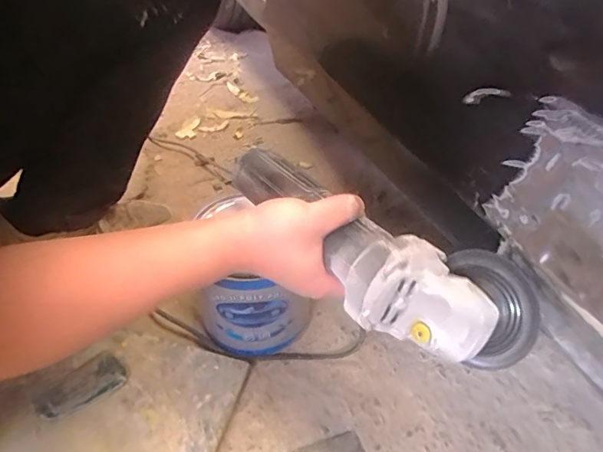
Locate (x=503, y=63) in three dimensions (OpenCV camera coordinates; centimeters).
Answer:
(13.6, -10.9, 29.4)

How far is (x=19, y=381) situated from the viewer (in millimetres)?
528

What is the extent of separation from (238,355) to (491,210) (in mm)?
376

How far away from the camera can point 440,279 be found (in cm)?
30.8

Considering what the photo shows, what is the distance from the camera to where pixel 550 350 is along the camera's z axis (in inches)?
24.44

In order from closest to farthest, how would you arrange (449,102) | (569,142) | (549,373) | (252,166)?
1. (569,142)
2. (449,102)
3. (252,166)
4. (549,373)

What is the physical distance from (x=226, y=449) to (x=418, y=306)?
328 millimetres

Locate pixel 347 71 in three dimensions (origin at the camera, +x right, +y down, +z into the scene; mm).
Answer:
(50, -166, 471)

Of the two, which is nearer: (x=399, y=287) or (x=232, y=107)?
(x=399, y=287)

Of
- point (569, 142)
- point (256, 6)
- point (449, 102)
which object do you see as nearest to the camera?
point (569, 142)

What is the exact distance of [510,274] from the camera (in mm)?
332

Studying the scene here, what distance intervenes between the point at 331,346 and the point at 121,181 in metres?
0.371

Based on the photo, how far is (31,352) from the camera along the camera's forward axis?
31.7 centimetres

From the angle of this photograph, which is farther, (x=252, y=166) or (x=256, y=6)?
(x=256, y=6)

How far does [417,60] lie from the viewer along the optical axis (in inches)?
14.73

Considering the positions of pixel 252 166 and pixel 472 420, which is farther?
pixel 472 420

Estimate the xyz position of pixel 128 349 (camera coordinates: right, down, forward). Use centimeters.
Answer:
(-22.6, 16.2, 57.3)

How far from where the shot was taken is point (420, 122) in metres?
0.389

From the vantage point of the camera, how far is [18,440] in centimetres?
48.3

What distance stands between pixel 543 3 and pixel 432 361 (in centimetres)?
46.4

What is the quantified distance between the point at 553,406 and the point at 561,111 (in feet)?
1.542

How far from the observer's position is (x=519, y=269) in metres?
0.327

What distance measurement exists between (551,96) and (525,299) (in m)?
0.146
